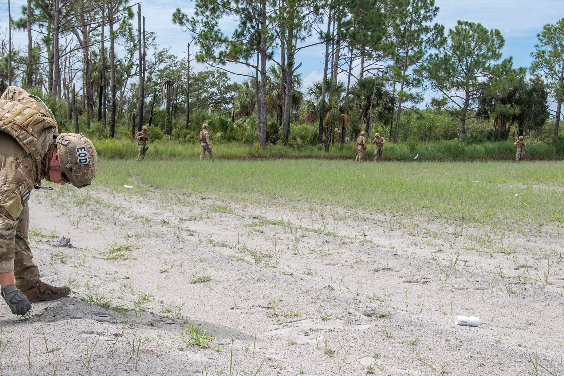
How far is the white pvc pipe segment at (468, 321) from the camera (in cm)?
448.8
